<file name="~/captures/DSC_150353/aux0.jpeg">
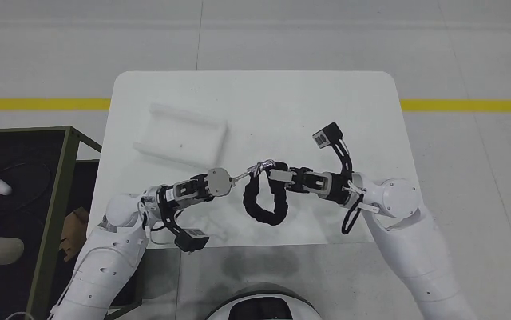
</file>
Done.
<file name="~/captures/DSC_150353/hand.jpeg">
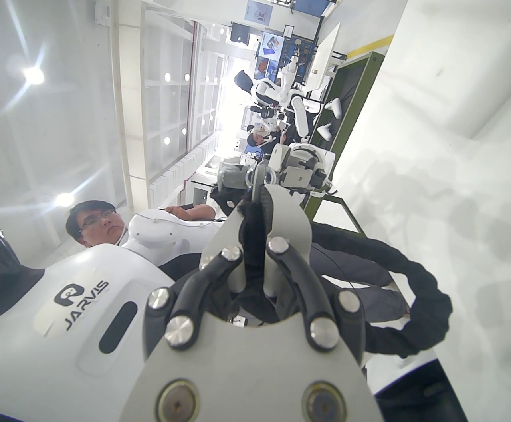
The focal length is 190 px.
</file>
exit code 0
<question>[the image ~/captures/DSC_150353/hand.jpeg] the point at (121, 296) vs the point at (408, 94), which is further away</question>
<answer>point at (408, 94)</answer>
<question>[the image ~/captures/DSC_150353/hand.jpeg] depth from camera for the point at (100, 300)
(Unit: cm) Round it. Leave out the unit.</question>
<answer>26</answer>
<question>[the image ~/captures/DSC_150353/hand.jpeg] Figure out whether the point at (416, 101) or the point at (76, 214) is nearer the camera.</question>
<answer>point at (416, 101)</answer>
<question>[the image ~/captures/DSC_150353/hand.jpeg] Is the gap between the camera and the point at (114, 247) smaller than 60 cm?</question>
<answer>Yes.</answer>
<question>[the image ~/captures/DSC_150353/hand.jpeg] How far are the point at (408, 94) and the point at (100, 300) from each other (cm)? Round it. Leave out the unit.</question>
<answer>63</answer>
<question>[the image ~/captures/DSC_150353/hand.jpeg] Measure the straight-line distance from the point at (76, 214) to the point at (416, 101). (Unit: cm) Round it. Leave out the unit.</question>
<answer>108</answer>
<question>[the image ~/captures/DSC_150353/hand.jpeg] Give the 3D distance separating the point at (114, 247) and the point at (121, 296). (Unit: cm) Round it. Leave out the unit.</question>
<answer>12</answer>
